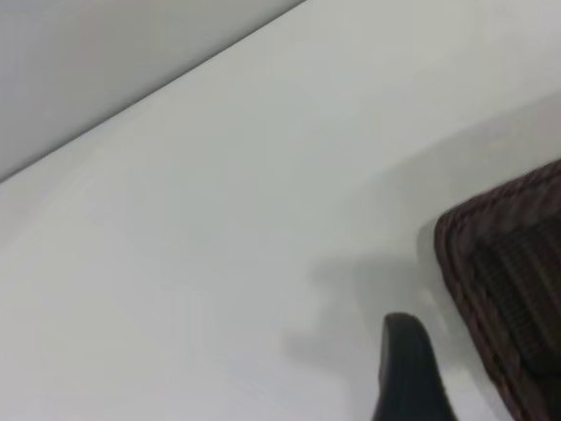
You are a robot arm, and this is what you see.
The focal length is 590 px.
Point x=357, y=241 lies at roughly 21.6 in from the camera.
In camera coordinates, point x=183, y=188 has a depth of 23.1 in.
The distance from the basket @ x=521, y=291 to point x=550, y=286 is 0.9 in.
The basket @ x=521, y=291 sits 20.0 in from the camera.
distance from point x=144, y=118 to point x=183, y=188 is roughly 3.3 in
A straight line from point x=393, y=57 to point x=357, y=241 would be 7.0 in long.
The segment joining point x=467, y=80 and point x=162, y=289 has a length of 13.8 in.
